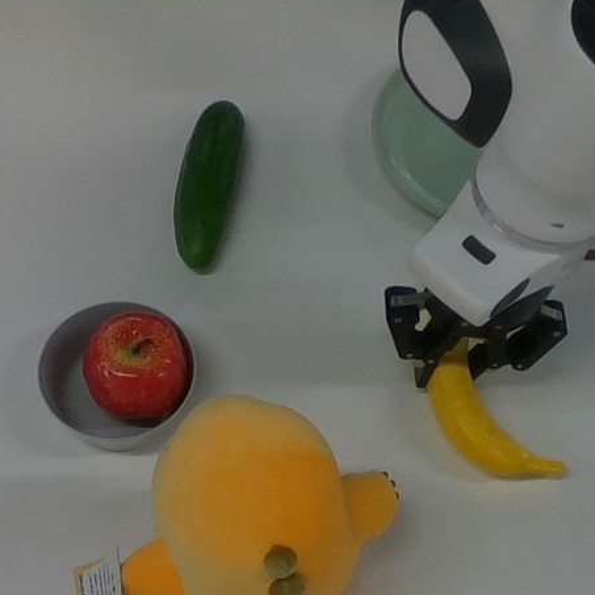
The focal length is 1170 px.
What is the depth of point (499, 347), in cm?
85.4
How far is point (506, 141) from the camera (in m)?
0.673
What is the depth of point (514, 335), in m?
0.885
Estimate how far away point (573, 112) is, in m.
0.624
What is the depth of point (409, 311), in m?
0.836
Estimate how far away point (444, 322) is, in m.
0.838
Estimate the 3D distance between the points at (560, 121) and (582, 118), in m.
0.013
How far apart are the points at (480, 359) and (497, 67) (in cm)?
28.0
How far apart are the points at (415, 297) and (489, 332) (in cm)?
6.2
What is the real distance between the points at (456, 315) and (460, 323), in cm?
0.7
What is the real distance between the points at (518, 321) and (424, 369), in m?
0.121
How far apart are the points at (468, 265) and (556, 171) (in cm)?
8.3
